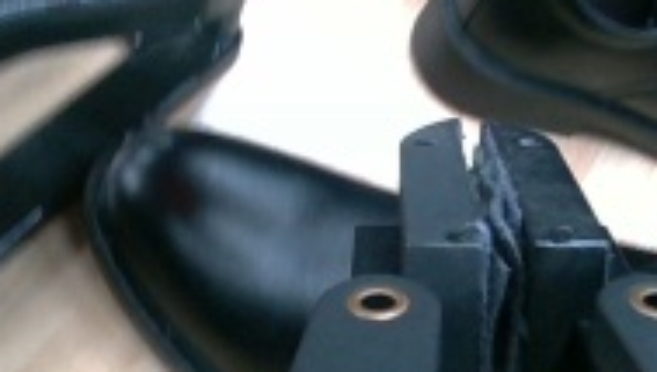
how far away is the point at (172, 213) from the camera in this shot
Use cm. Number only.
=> 26.5
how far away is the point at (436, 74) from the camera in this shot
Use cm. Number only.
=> 37.1
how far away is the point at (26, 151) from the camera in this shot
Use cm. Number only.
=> 29.5
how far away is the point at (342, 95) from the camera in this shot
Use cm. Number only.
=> 36.1
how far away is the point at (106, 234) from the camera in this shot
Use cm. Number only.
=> 27.7
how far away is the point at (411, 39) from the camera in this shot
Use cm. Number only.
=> 38.9
